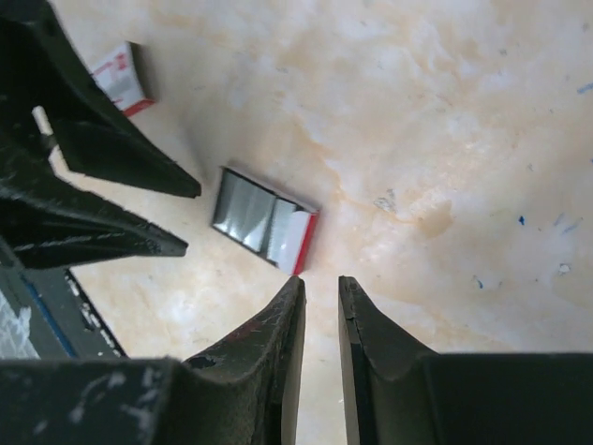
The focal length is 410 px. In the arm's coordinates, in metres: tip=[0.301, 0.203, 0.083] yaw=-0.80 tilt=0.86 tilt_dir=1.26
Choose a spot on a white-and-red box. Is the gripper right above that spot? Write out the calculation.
White-and-red box: pixel (119, 70)
Going straight down, the gripper lands at: (386, 253)
Offset right in the picture ≈ -0.183 m
Offset up in the picture ≈ 0.107 m
Picture right, in the arm's axes = (cos(yaw), sin(yaw)) = (cos(-0.80), sin(-0.80)) = (0.697, -0.717)
Picture up, in the arm's axes = (-sin(yaw), cos(yaw)) = (0.717, 0.697)
Move = offset right × picture right + offset up × picture up = -0.183 × (0.697, -0.717) + 0.107 × (0.717, 0.697) = (-0.051, 0.206) m
New position = tip + move = (0.301, 0.203) + (-0.051, 0.206) = (0.250, 0.409) m
Distance to move = √((-0.051)² + 0.206²) = 0.212 m
Lined up (within 0.02 m)? 0.212 ≥ 0.02, so no
